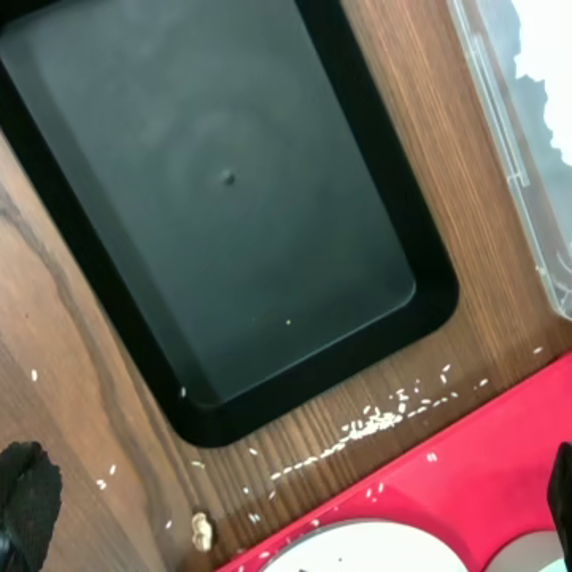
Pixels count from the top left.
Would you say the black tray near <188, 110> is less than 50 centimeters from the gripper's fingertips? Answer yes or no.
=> Yes.
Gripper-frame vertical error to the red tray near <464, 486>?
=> Down: 8.8 inches.
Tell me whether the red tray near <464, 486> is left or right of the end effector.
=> Right.
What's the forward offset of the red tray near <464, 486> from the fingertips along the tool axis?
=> 7.9 inches.
